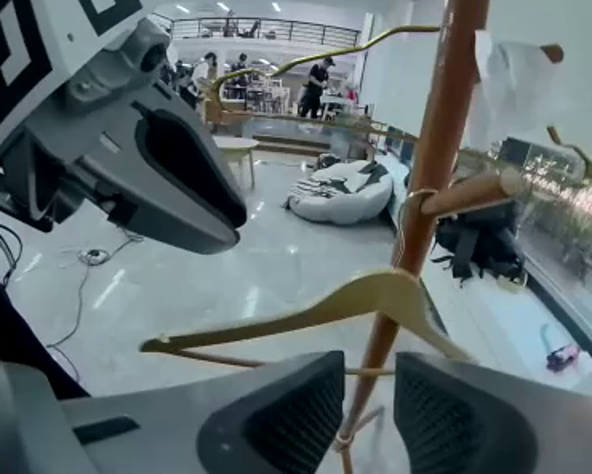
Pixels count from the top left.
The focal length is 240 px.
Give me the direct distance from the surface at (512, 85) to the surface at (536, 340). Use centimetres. 82.5
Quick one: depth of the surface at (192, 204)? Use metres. 0.146
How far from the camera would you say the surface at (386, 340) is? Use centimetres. 26.0
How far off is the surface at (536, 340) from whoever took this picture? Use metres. 0.467
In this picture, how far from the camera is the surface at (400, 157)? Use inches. 101.8
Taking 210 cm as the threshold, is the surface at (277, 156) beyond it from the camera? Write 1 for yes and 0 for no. 1
